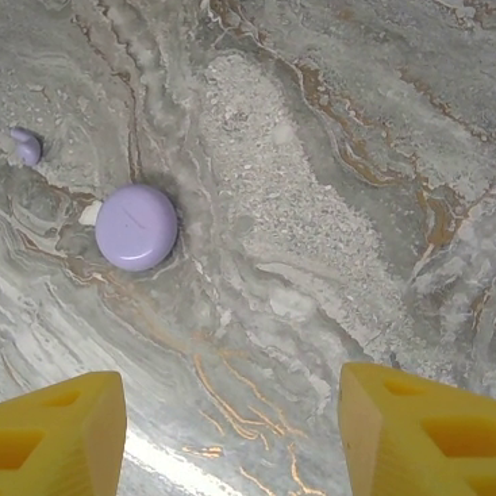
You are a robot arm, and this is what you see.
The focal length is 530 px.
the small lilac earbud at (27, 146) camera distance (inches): 13
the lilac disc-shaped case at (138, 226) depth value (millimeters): 294
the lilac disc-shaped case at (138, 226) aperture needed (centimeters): 5
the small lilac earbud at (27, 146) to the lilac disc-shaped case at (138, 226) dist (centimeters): 10
